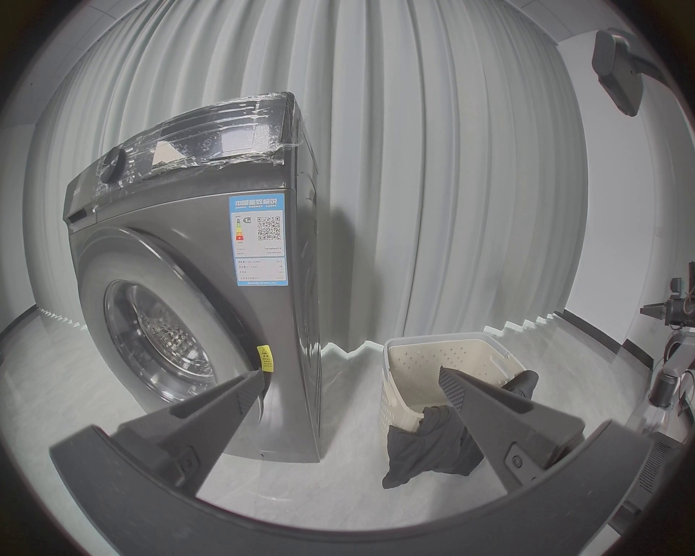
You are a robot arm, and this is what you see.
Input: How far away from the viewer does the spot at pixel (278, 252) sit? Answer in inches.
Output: 8.4 inches
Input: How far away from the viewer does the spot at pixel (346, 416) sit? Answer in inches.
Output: 23.9 inches
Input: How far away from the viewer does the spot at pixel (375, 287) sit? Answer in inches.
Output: 35.6 inches
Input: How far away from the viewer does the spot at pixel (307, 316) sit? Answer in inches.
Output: 12.6 inches
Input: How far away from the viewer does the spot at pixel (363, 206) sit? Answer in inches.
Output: 27.7 inches
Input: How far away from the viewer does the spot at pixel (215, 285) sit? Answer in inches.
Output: 8.6 inches
